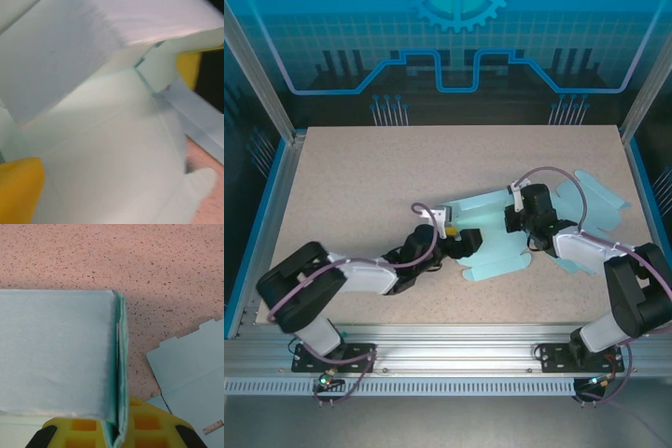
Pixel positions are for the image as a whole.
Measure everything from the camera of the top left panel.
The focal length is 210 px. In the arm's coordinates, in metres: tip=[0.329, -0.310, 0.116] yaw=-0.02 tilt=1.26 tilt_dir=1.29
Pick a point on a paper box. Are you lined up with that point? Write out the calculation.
Paper box: pixel (99, 141)
Where the gripper would land if lowered vertically: (52, 209)
Offset right in the image ≈ 0.021 m
Offset up in the image ≈ 0.054 m
Image right, in the arm's axes = (cos(yaw), sin(yaw)) = (cos(-0.02), sin(-0.02)) = (1.000, -0.020)
Image up, in the arm's axes = (-sin(yaw), cos(yaw)) = (0.020, 1.000)
Move = offset right × image right + offset up × image up = 0.021 × (1.000, -0.020) + 0.054 × (0.020, 1.000) = (0.022, 0.054) m
Target = tip + move = (0.329, -0.310) + (0.022, 0.054) = (0.351, -0.256) m
Length of the move = √(0.022² + 0.054²) = 0.058 m
Lined up (within 0.02 m)? 0.058 ≥ 0.02, so no
